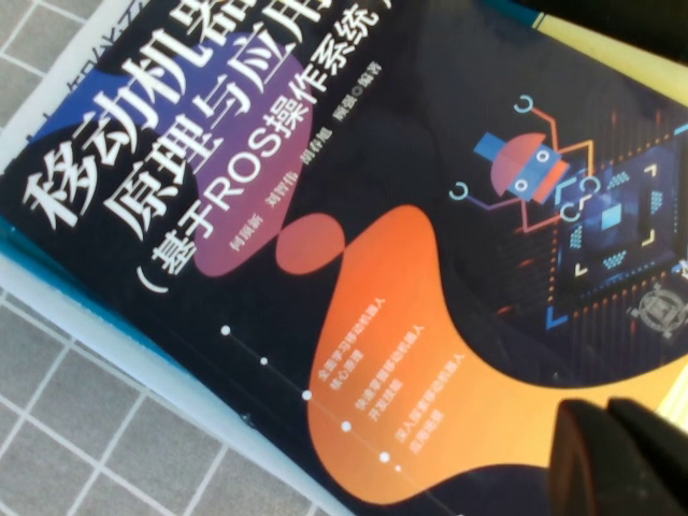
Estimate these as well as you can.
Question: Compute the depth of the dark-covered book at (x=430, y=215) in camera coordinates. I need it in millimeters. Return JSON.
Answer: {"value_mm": 227}

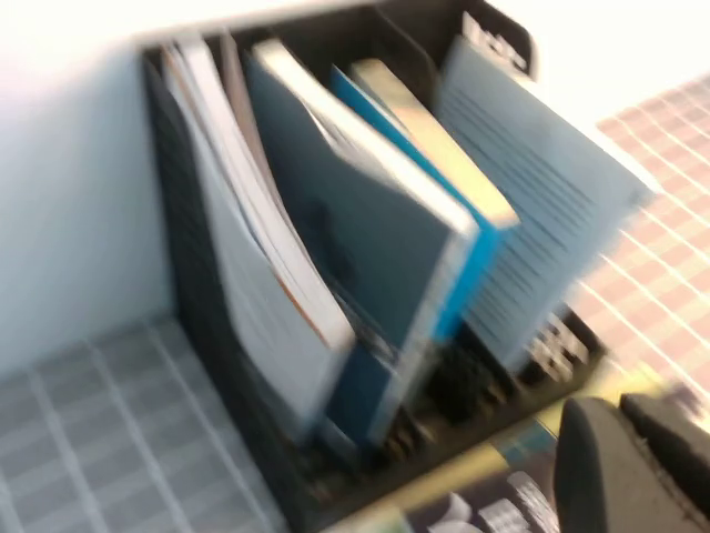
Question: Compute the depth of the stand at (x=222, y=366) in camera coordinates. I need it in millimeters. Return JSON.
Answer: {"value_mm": 526}

